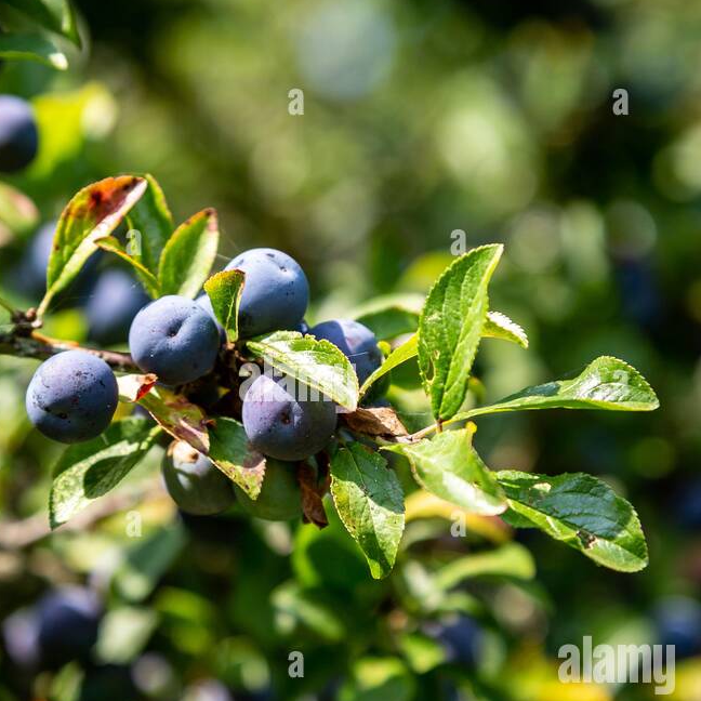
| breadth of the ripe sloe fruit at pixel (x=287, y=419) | 0.5 inches |
